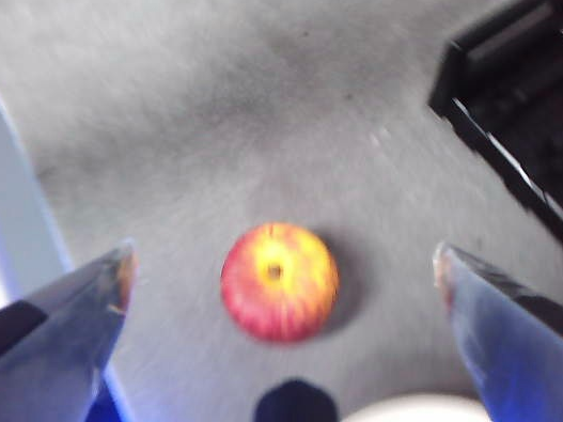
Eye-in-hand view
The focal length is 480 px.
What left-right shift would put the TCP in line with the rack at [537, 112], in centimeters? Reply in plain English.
Measured left/right from the fingertips, the rack at [537, 112] sits 17.6 centimeters right.

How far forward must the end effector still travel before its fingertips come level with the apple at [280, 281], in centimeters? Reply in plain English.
Ignoring sideways offset, the apple at [280, 281] is ahead of the fingertips along the tool axis by 11.3 centimeters.

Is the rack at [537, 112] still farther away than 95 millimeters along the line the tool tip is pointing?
Yep.

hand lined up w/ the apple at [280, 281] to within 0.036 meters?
Nope.

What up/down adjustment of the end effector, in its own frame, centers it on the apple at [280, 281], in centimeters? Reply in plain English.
The up/down offset of the apple at [280, 281] from the tool axis, in the tool frame, is 8.7 centimeters down.

